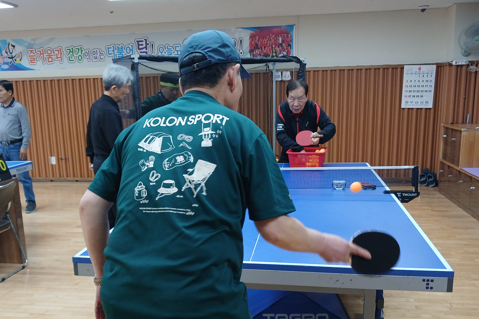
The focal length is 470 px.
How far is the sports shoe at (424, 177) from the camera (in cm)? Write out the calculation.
Opposite edges: (426, 167), (423, 185)
True size parallel to the image plane ≈ 27.9 cm
Size in pixels = √((426 − 423)² + (185 − 167)²) = 18 px
Distance = focal length × true size / size in pixels = 470 × 27.9 / 18 = 728.5 cm
